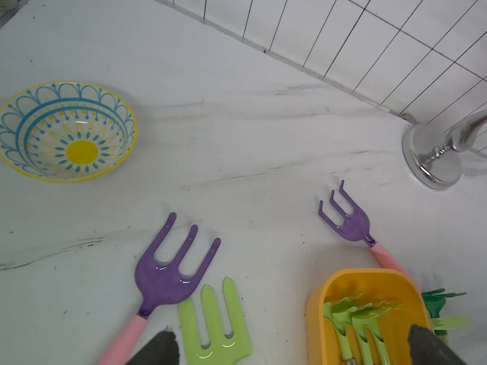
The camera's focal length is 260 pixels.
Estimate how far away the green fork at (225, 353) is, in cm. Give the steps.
Actual span: about 7.4 cm
Opposite edges: (186, 361), (251, 348)
Apparent span = sqrt((251 - 186)^2 + (361 - 348)^2) = 66 px
Depth = focal length * actual span / apparent span = 260 * 7.4 / 66 = 29.2 cm
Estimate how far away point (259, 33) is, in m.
0.511
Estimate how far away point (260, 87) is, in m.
0.483
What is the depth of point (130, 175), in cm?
34.2
